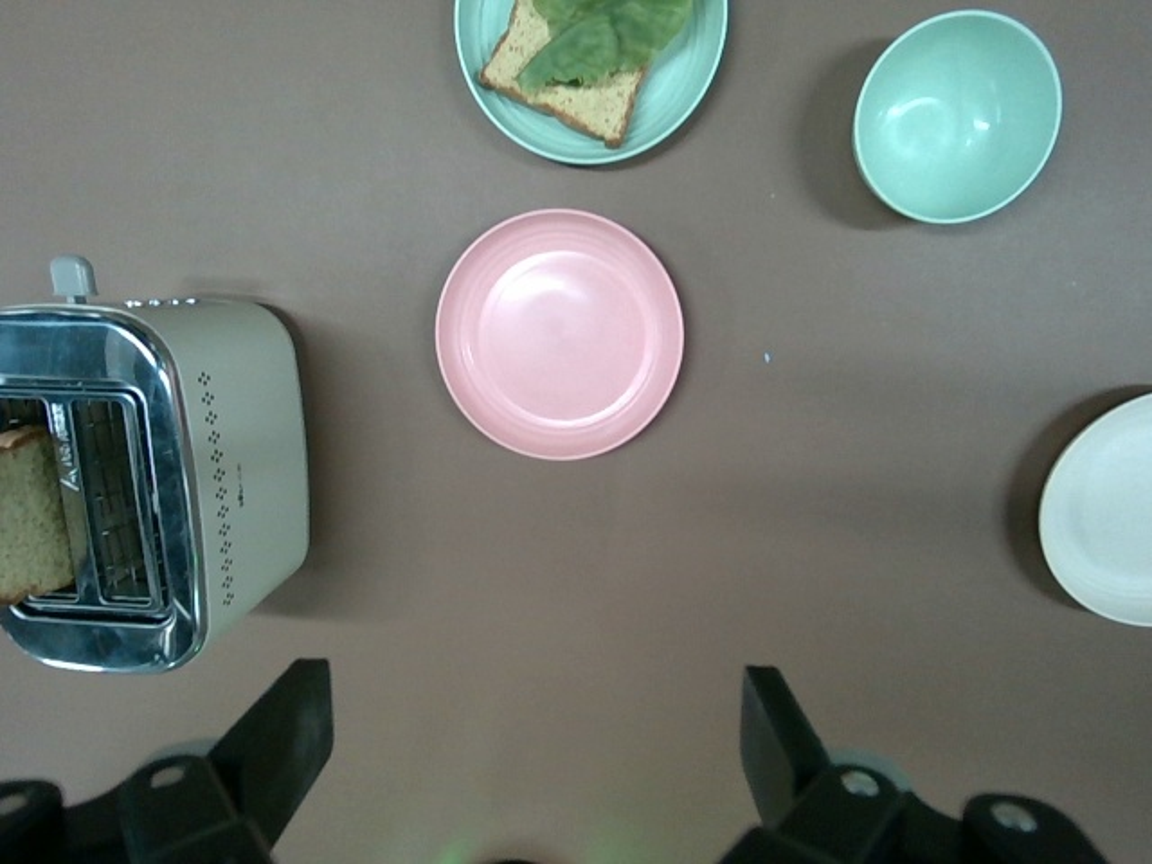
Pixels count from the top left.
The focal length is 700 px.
[INFO] the pink plate at pixel 558,315 width, estimated (millimeters): 201
